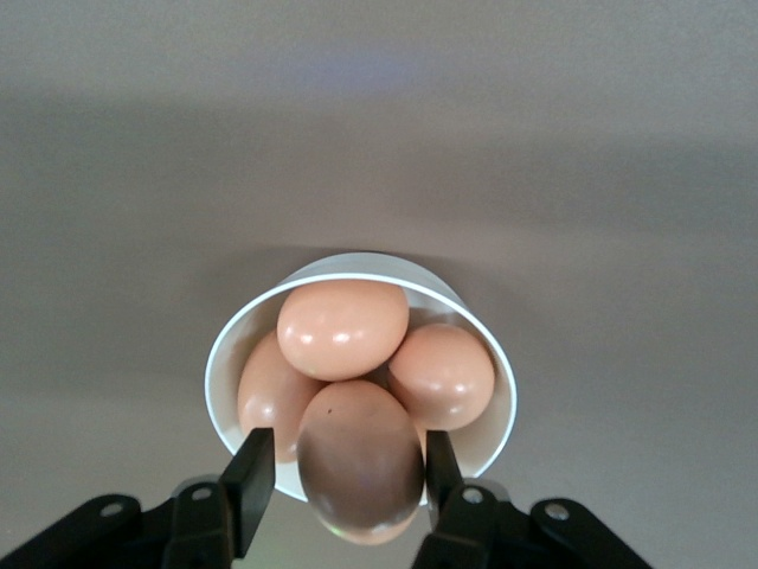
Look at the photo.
Prompt: the egg @ 360,455 how wide
A rough figure will do. Spell it out.
Response: Forty millimetres

Prompt: How far is the egg @ 360,455 from me, looking through this camera? A rough figure will do. Spell it out.
Response: One hundred forty millimetres

